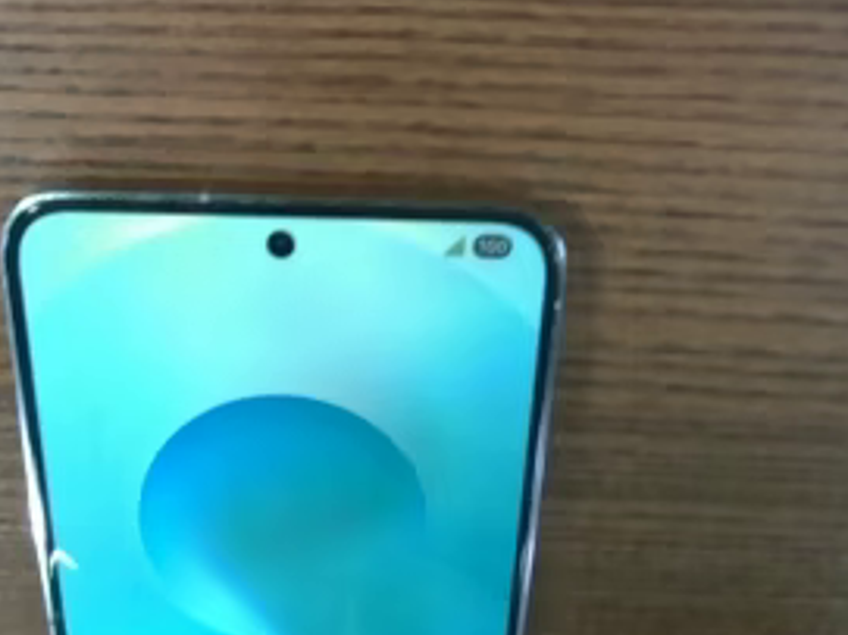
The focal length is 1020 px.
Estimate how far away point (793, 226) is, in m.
0.136
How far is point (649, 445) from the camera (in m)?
0.149
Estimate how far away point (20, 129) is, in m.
0.129
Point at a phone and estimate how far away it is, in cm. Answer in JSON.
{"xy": [286, 351], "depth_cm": 13.3}
